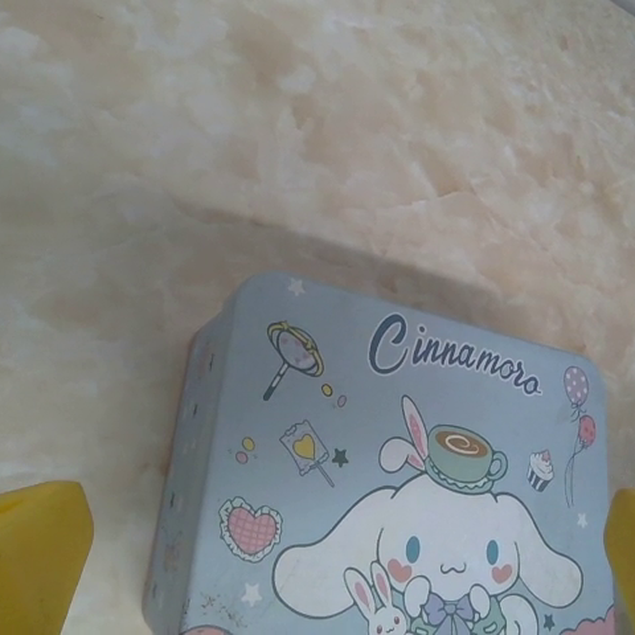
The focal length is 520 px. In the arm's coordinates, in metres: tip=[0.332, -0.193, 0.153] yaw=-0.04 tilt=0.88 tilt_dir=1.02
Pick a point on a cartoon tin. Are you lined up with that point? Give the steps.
Cartoon tin: pixel (327, 438)
Going straight down, the gripper lands at: (231, 496)
Offset right in the image ~ 0.029 m
Offset up in the image ~ 0.017 m
Image right, in the arm's axes = (cos(yaw), sin(yaw)) = (cos(-0.04), sin(-0.04)) = (0.999, -0.040)
Image up, in the arm's axes = (-sin(yaw), cos(yaw)) = (0.040, 0.999)
Move = offset right * image right + offset up * image up = 0.029 * (0.999, -0.040) + 0.017 * (0.040, 0.999) = (0.030, 0.016) m
New position = tip + move = (0.332, -0.193) + (0.030, 0.016) = (0.362, -0.177) m
Length of the move = sqrt(0.030**2 + 0.016**2) = 0.034 m
Lined up (within 0.02 m)? 0.034 >= 0.02, so no
